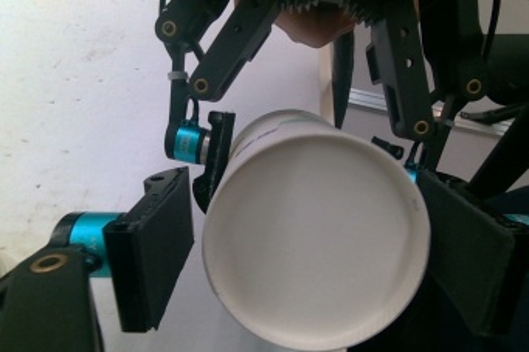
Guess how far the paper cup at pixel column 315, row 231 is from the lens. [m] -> 0.076 meters
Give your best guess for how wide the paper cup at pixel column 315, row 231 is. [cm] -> 5.1 centimeters
